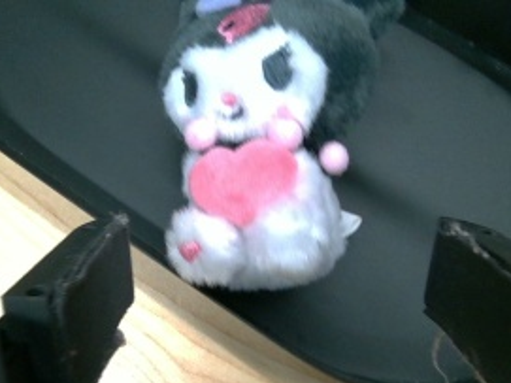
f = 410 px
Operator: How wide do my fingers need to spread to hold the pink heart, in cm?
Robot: roughly 2.9 cm
